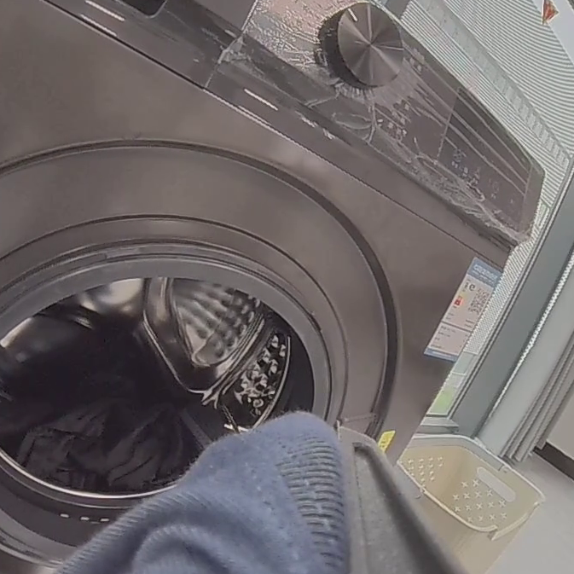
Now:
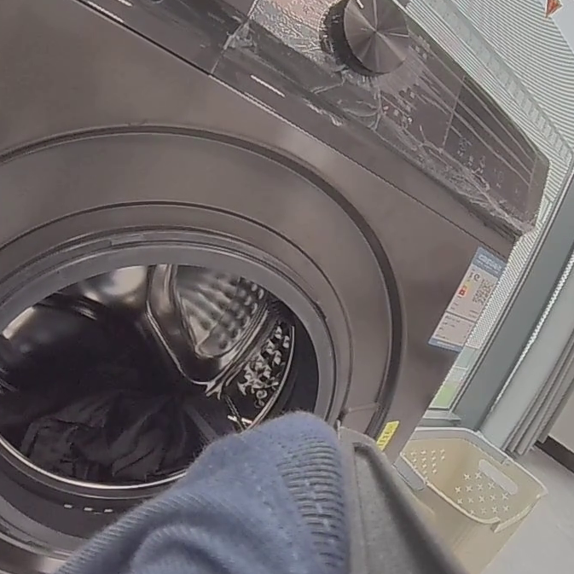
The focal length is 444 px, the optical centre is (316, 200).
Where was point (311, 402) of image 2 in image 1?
[308, 408]
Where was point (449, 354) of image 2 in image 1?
[445, 362]
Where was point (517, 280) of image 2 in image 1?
[513, 287]
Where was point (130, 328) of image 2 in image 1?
[126, 337]
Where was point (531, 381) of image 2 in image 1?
[529, 387]
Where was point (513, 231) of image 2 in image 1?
[509, 241]
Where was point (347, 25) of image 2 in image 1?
[341, 38]
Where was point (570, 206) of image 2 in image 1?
[566, 213]
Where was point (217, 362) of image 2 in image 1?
[213, 370]
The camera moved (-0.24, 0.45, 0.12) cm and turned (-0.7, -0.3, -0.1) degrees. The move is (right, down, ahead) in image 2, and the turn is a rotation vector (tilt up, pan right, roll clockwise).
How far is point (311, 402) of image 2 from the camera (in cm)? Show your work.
Same point in image 1: (308, 408)
Lens distortion: too large to triangulate
Estimated depth ≈ 38.2 cm
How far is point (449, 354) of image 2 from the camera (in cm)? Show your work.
Same point in image 1: (445, 362)
Lens distortion: too large to triangulate
Estimated depth ≈ 45.2 cm
